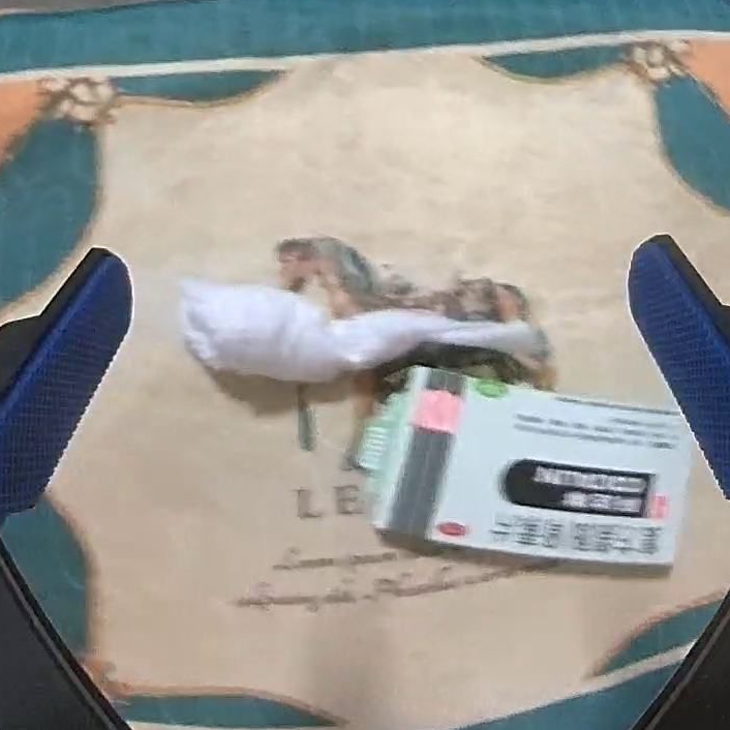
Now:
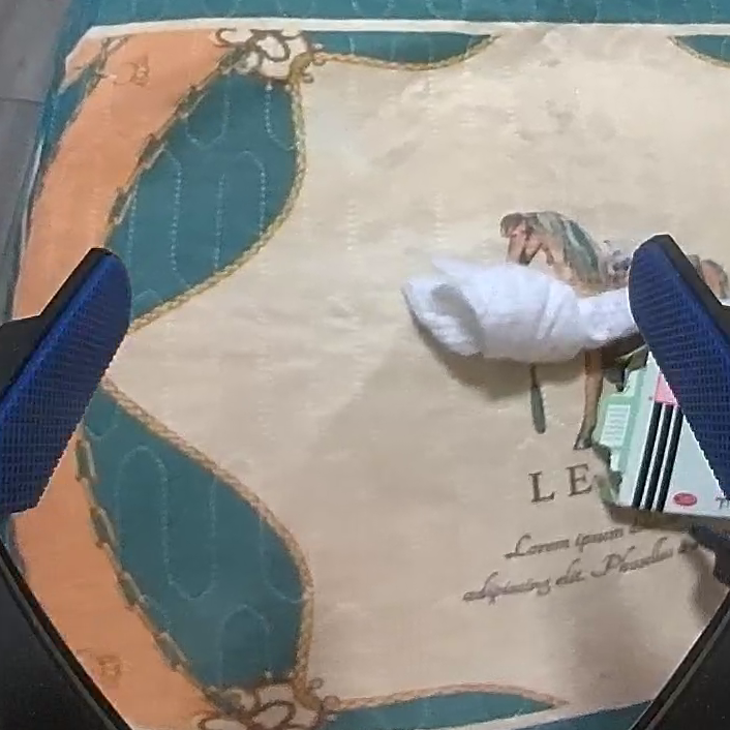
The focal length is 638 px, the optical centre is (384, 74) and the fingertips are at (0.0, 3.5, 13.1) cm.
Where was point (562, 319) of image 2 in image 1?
[307, 340]
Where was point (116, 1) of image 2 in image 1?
out of view
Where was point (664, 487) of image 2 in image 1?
[425, 515]
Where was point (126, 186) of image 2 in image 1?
out of view
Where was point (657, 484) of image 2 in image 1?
[415, 511]
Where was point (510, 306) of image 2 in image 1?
[242, 324]
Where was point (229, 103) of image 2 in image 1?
[45, 145]
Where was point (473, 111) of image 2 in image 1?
[258, 143]
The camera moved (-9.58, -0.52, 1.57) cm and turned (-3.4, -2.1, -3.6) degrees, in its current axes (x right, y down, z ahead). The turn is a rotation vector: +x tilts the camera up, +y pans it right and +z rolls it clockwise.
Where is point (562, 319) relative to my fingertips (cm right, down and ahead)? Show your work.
In image 1: (307, 340)
Lens distortion: too large to triangulate
Estimated depth ≈ 22.5 cm
Right of the camera ≈ 6.8 cm
Down from the camera ≈ 9.4 cm
Offset = (right, down, depth) - fingertips = (6.8, 9.4, 22.5) - (0.0, 3.5, 13.1) = (6.8, 5.9, 9.4) cm
Between the fingers? no
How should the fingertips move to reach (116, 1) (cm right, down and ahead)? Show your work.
In image 1: out of view, so can't triangulate
Estimated depth ≈ 31.4 cm
Right of the camera ≈ -14.2 cm
Down from the camera ≈ -3.9 cm
Offset = (right, down, depth) - fingertips = (-14.2, -3.9, 31.4) - (0.0, 3.5, 13.1) = (-14.2, -7.4, 18.3) cm
Between the fingers? no
